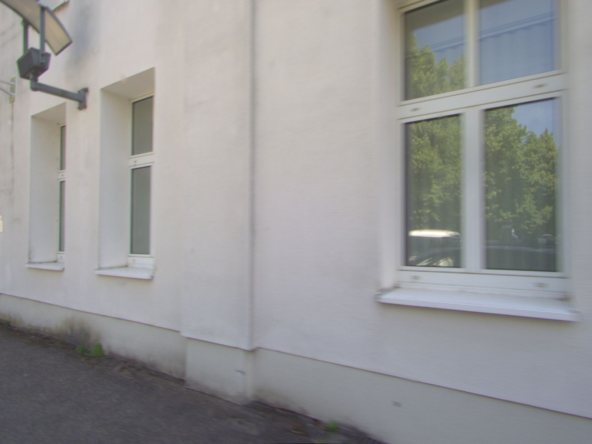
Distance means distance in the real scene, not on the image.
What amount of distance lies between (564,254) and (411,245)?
1.12m

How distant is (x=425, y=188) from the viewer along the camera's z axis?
331 centimetres

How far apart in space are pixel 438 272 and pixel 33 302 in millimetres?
6027

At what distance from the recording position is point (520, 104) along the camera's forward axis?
249 centimetres

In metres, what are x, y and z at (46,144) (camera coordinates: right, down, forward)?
(-4.07, -1.22, 6.05)

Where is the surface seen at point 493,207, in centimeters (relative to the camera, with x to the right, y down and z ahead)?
(142, -10, 258)

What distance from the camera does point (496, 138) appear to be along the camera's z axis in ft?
9.82

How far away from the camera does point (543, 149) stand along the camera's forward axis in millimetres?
2821

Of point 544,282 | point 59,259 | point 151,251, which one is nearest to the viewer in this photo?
point 544,282

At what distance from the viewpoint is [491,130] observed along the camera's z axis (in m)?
2.87

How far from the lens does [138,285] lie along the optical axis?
13.7ft

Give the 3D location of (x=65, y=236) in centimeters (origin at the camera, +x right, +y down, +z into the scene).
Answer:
(-320, 20, 513)

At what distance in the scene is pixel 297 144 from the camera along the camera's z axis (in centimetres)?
305

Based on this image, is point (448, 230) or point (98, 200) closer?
point (448, 230)

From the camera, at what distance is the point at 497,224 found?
111 inches

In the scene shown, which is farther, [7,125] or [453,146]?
[7,125]

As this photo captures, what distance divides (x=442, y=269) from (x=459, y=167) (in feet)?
3.19

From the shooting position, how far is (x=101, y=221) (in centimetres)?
474

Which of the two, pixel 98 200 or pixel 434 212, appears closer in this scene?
pixel 434 212

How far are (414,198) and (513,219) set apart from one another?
807mm

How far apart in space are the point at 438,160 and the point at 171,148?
2.73m

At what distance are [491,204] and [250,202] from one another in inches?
75.3

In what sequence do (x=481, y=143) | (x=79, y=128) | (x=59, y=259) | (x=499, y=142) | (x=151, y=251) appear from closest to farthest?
(x=481, y=143)
(x=499, y=142)
(x=151, y=251)
(x=79, y=128)
(x=59, y=259)
